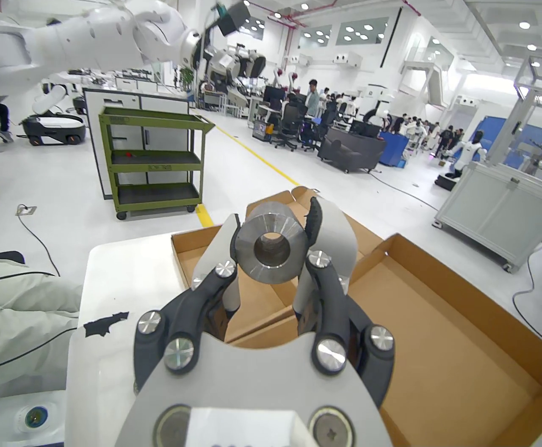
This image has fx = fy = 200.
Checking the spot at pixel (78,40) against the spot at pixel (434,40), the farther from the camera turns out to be the spot at pixel (434,40).
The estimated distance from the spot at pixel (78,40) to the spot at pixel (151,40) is thirteen centimetres.
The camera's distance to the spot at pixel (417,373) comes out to twenty-nine centimetres.
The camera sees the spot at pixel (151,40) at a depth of thirty-eight centimetres.
